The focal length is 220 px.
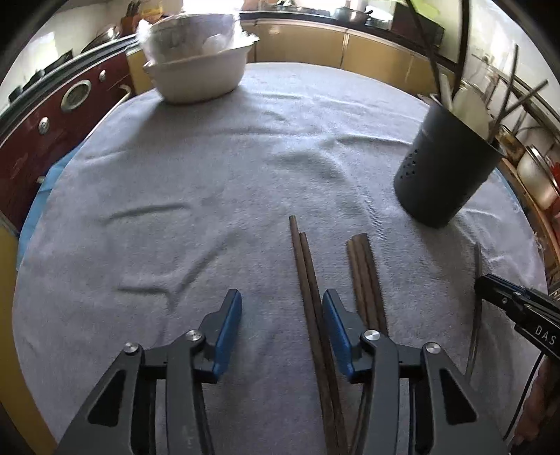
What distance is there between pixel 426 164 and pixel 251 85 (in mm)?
317

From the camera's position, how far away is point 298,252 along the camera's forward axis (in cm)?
14.5

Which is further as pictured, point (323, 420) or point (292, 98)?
point (292, 98)

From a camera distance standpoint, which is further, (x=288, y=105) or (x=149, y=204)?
(x=288, y=105)

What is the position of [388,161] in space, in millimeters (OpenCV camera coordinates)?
(122, -88, 208)

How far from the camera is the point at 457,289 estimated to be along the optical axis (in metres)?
0.14

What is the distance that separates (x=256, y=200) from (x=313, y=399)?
146mm

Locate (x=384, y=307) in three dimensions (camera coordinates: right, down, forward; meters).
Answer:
(0.070, 0.045, 0.128)

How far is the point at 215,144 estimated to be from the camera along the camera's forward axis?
8.00 inches

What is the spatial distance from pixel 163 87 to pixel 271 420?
399mm

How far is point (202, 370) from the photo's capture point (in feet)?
0.20

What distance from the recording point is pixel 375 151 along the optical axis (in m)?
0.22

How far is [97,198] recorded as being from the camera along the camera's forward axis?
0.529 feet

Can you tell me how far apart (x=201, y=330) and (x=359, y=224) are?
0.13 metres

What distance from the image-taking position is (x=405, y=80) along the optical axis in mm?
806

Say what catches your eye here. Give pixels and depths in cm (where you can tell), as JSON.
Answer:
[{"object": "red appliance", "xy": [46, 133]}, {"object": "black perforated utensil holder", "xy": [445, 168], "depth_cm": 12.0}]

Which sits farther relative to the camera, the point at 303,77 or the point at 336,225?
the point at 303,77

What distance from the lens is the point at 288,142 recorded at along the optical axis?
0.687ft
